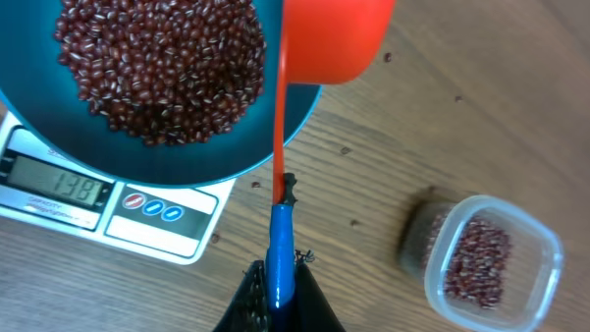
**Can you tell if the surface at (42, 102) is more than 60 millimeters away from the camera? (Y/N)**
Y

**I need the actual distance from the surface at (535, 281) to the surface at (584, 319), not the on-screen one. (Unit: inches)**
About 10.0 inches

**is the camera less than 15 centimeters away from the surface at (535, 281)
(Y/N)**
N

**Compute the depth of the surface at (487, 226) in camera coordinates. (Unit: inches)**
About 13.9 inches

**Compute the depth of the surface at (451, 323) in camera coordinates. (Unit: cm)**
About 38.8 centimeters

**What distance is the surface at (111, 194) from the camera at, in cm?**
About 22.4 centimeters

